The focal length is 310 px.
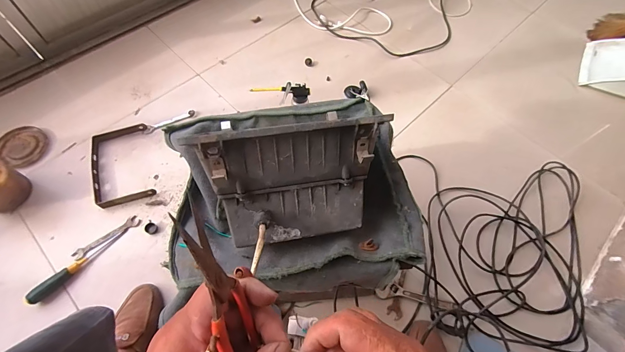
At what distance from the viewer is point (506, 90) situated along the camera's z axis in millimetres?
1038

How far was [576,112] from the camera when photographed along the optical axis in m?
1.00

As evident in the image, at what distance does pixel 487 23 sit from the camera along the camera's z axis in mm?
1166

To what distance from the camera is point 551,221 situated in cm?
83.3

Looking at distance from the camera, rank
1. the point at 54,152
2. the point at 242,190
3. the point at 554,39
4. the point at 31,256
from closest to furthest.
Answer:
the point at 242,190 → the point at 31,256 → the point at 54,152 → the point at 554,39

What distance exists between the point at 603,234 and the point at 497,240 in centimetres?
26.0

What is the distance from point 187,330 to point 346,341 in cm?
10.3

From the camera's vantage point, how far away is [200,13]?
3.588 feet

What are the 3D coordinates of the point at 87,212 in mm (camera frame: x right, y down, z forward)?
(-561, 91, 780)

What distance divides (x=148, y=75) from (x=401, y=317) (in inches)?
38.51

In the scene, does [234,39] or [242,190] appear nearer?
[242,190]

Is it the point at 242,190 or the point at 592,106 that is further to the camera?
the point at 592,106

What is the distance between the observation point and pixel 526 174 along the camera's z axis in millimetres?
892

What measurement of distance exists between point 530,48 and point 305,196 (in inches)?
45.79

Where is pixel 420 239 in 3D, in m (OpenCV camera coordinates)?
(0.159, 0.093, 0.459)

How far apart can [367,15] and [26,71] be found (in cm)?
110.4

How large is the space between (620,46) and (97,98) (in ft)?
5.69

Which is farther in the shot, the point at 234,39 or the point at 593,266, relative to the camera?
the point at 234,39

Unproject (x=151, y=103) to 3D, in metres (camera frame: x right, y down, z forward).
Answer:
(-0.479, -0.215, 0.932)

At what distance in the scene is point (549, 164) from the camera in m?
0.88

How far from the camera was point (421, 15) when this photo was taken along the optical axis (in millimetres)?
1150

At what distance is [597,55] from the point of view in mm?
1138

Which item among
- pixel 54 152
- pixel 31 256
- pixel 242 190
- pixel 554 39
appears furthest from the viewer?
pixel 554 39
